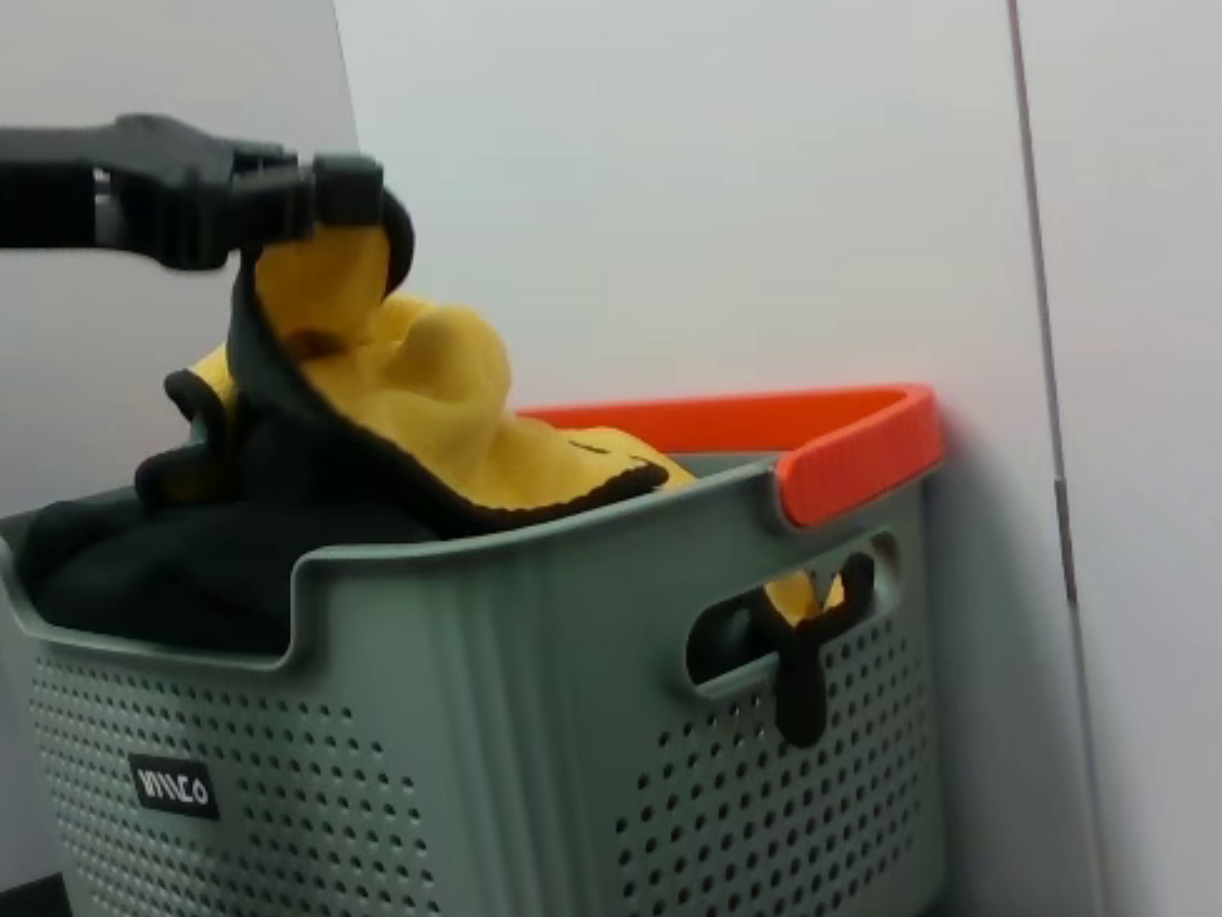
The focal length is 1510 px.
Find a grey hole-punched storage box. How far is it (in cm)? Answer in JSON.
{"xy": [517, 873], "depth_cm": 44.0}
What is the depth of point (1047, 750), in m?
0.568
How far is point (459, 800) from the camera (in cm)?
44.0
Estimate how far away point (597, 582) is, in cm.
42.7
